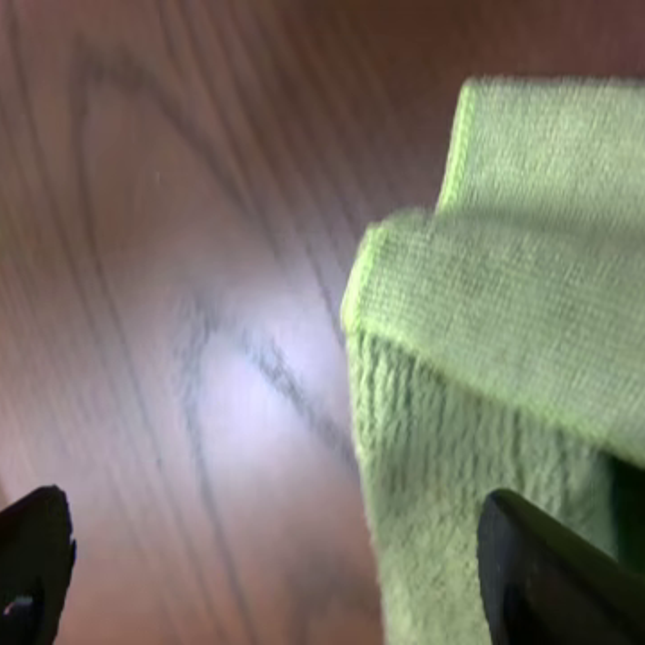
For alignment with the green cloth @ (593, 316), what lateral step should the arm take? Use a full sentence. The left/right displacement of the green cloth @ (593, 316) relative to the tool tip is 0.057 metres to the right.
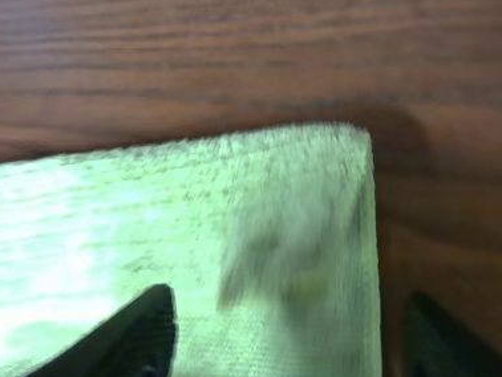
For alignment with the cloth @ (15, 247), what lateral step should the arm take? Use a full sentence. The left/right displacement of the cloth @ (15, 247) relative to the tool tip is 0.108 metres to the left.
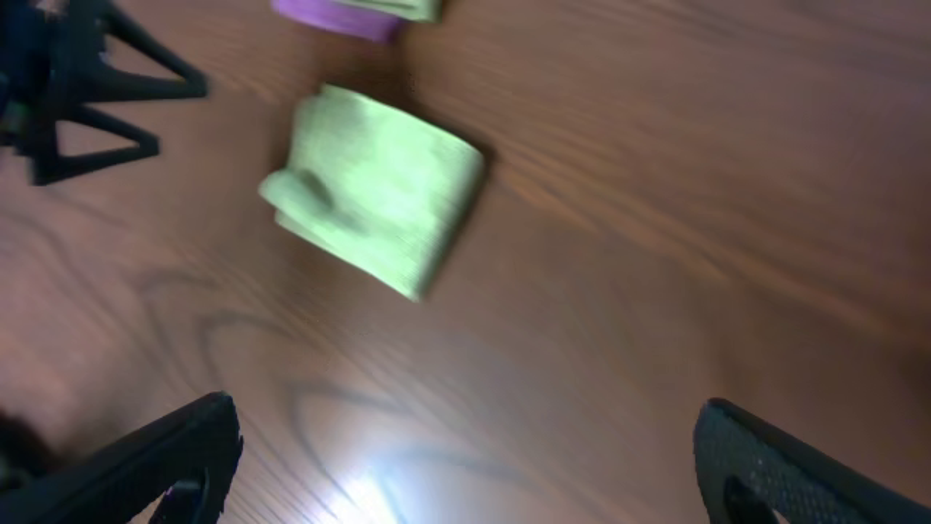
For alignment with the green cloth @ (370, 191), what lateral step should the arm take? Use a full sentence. The left/right displacement of the green cloth @ (370, 191) relative to the tool tip is 0.074 metres to the left.
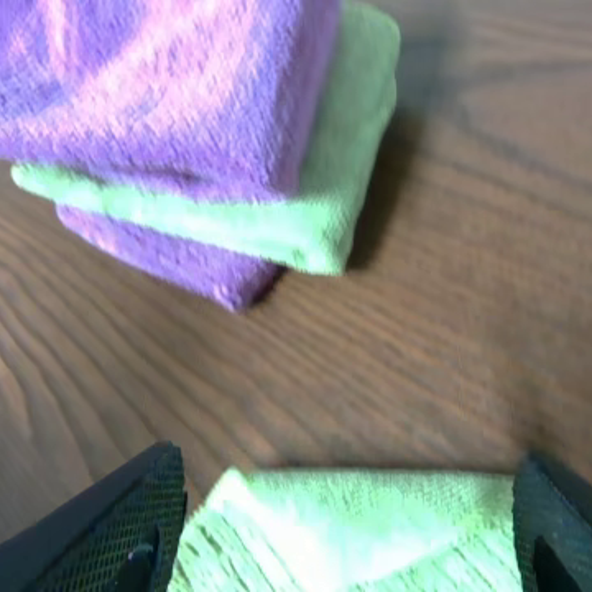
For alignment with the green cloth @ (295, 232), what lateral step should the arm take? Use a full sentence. The left/right displacement of the green cloth @ (295, 232) relative to the tool tip is 0.021 metres to the left.
